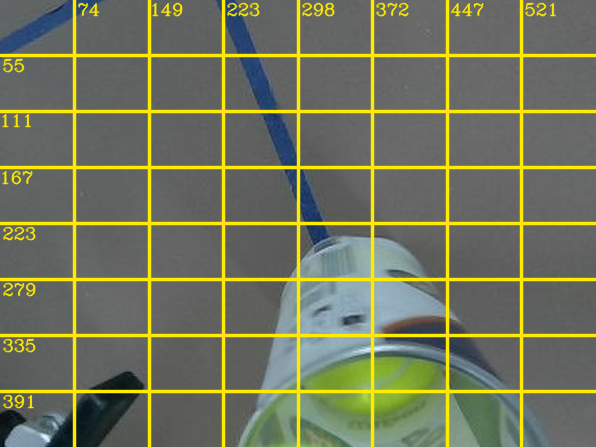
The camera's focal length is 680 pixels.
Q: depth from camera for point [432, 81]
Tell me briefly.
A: Maybe 35.9 cm.
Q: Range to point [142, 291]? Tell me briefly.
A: Depth: 40.5 cm.
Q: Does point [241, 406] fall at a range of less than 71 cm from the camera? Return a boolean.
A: True
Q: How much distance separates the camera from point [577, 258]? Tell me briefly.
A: Approximately 35.7 cm.
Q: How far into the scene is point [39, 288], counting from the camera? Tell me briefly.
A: Somewhere near 41.9 cm.
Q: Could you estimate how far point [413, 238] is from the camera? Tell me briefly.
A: Close to 37.1 cm.
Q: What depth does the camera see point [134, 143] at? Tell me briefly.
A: 39.5 cm or so.
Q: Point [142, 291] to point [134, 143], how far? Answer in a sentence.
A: I'd say 8.9 cm.
